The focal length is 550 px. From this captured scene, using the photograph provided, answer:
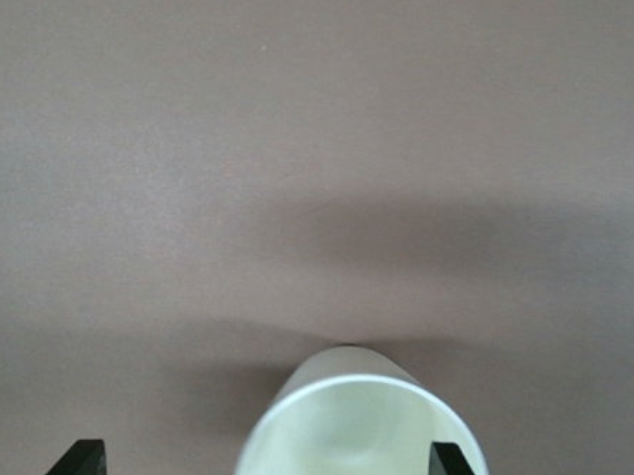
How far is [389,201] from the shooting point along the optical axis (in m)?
0.240

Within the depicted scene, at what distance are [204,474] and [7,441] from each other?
9.4cm

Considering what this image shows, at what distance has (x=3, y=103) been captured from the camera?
24.1 centimetres

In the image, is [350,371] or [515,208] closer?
[350,371]

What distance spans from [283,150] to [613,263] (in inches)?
5.96

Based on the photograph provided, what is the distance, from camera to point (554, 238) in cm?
24.0

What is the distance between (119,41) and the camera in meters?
0.239

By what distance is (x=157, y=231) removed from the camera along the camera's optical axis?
0.794 feet

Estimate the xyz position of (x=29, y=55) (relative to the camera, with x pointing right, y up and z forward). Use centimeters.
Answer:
(-12.6, 8.0, 24.0)

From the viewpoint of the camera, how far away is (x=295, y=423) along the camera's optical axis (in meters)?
0.243

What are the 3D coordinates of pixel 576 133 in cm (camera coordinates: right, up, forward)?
(11.1, 4.4, 23.9)

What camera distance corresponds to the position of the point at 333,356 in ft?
0.710

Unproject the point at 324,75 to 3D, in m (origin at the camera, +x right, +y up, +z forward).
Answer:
(0.003, 0.069, 0.239)

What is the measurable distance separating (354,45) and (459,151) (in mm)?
64

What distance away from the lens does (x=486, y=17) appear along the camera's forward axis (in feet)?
0.778

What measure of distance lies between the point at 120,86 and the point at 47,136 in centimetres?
4.0

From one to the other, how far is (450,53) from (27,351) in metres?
0.230

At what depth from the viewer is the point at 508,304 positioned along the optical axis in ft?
0.792

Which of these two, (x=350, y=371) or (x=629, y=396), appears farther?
(x=629, y=396)

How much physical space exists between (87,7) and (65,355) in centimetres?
15.4
